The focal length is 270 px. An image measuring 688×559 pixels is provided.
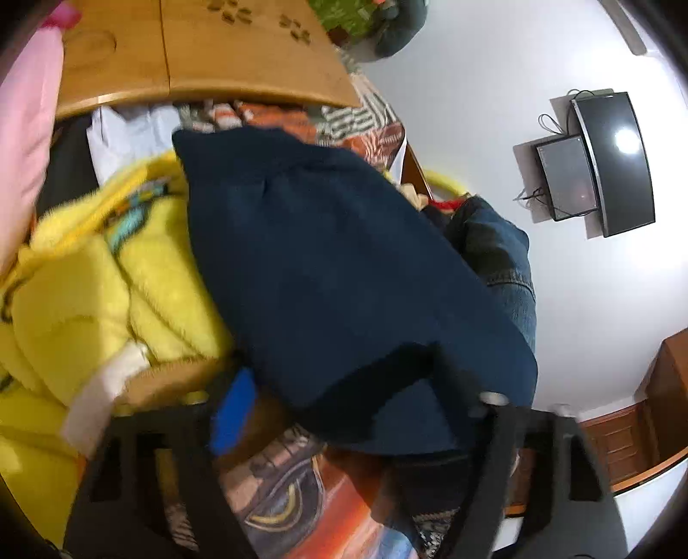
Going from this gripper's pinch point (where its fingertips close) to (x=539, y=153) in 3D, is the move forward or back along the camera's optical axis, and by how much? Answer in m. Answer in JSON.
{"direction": "forward", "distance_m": 0.744}

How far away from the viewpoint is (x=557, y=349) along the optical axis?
1.336 metres

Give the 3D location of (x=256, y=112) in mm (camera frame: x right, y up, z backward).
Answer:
(-98, 183, -240)

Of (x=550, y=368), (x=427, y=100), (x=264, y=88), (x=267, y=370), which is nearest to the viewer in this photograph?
(x=267, y=370)

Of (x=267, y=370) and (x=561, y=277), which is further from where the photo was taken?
(x=561, y=277)

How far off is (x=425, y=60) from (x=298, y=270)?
1422mm

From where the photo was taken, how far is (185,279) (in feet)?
0.297

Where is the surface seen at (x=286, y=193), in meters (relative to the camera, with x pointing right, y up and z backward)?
(-0.025, 0.035, -0.106)

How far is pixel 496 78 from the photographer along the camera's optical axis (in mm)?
835

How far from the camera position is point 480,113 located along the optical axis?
97.4 centimetres

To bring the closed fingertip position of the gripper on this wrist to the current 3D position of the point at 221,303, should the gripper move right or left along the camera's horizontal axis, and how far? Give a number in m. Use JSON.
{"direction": "left", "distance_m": 0.048}

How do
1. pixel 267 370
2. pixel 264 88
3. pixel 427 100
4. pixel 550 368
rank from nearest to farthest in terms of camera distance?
pixel 267 370, pixel 264 88, pixel 427 100, pixel 550 368

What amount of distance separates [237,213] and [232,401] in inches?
2.62

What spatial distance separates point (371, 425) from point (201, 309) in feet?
0.262

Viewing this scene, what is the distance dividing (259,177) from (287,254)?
37mm

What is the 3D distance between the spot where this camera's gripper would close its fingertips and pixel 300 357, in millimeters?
45

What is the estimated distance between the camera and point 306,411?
0.088m

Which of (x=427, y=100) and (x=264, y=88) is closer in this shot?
(x=264, y=88)

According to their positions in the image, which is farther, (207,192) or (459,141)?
(459,141)

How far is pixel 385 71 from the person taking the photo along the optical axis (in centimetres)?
104.4

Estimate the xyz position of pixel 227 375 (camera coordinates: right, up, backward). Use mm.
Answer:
(-40, -33, -78)

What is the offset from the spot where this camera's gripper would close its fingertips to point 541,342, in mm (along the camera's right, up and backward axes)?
(1316, -402, -1247)

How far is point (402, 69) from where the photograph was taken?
39.57 inches

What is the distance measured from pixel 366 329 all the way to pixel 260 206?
6.3cm

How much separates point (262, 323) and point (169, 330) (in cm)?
3.9

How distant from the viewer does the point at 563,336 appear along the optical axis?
4.186ft

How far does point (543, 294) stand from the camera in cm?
124.2
